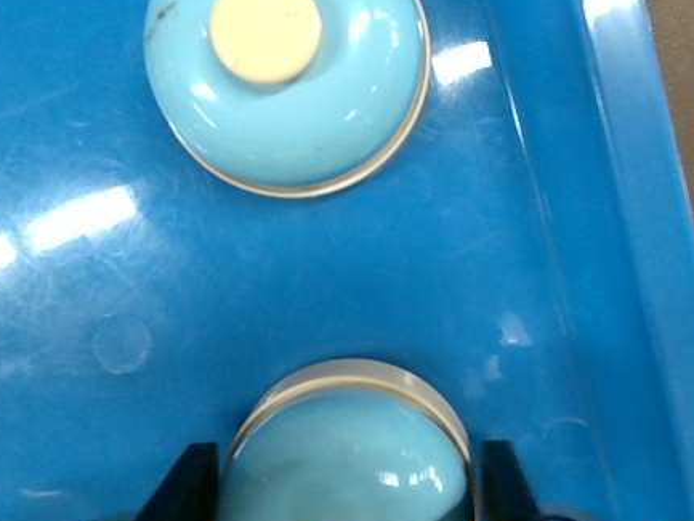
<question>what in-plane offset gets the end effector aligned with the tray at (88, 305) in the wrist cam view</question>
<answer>left: 7 cm and up: 4 cm</answer>
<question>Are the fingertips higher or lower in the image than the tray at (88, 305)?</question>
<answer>lower</answer>
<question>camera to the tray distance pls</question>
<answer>16 cm</answer>
